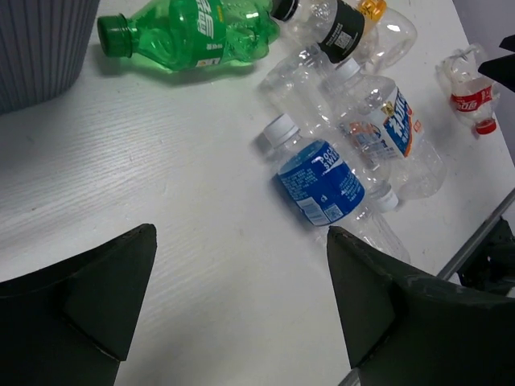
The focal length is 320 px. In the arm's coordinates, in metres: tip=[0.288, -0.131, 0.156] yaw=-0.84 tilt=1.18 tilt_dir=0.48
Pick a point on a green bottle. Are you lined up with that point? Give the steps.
Green bottle: at (193, 32)
Where the gripper would land if lowered vertically: (160, 247)
Error right in the image ≈ -0.001 m
Error up in the image ≈ 0.169 m
Image right, in the arm's axes = (cos(yaw), sin(yaw)) = (cos(-0.84), sin(-0.84)) = (0.667, -0.745)
Image up, in the arm's axes = (-sin(yaw), cos(yaw)) = (0.745, 0.667)
Move = error right × image right + error up × image up = -0.001 × (0.667, -0.745) + 0.169 × (0.745, 0.667) = (0.125, 0.113) m
Goal = tip + move = (0.288, -0.131) + (0.125, 0.113) = (0.413, -0.018) m
Length of the move = √(0.125² + 0.113²) = 0.169 m
Lined up (within 0.02 m)? 0.169 ≥ 0.02, so no
